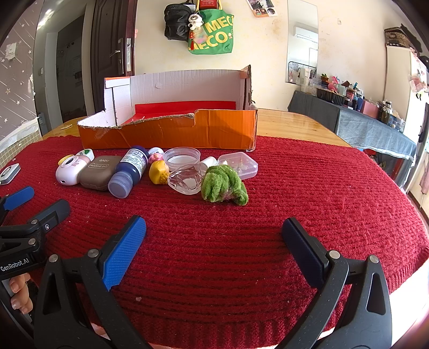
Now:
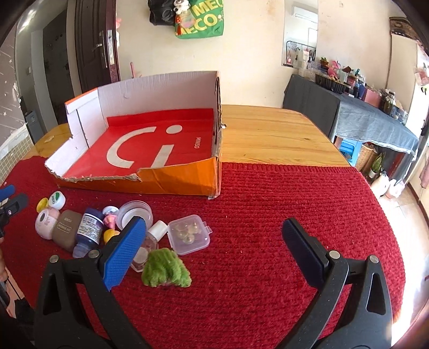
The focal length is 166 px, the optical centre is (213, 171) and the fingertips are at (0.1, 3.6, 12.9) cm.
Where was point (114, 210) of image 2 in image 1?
[161, 152]
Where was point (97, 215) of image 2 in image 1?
[144, 152]
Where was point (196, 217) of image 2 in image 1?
[242, 153]
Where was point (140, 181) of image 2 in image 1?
[194, 124]
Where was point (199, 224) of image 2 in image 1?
[246, 159]
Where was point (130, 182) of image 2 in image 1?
[182, 127]
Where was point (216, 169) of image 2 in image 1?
[255, 122]
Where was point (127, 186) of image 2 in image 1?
[174, 135]
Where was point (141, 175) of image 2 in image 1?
[197, 117]
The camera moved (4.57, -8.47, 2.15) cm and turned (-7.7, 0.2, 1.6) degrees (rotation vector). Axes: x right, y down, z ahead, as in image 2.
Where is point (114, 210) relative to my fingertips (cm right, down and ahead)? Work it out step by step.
Match in image 1: (161, 152)
Lens distortion: too large to triangulate
Estimated depth ≈ 15.1 cm
Right of the camera ≈ -10.5 cm
Down from the camera ≈ 4.2 cm
Offset = (right, down, depth) - fingertips = (-10.5, 4.2, 15.1) - (0.1, 3.6, 12.9) = (-10.6, 0.6, 2.2) cm
If I closed now, would that point be between the fingertips? no
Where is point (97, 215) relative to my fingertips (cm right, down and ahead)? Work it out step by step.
Match in image 1: (144, 152)
Lens distortion: too large to triangulate
Estimated depth ≈ 13.5 cm
Right of the camera ≈ -11.8 cm
Down from the camera ≈ 4.6 cm
Offset = (right, down, depth) - fingertips = (-11.8, 4.6, 13.5) - (0.1, 3.6, 12.9) = (-11.9, 1.0, 0.6) cm
If I closed now, would that point be between the fingertips? no
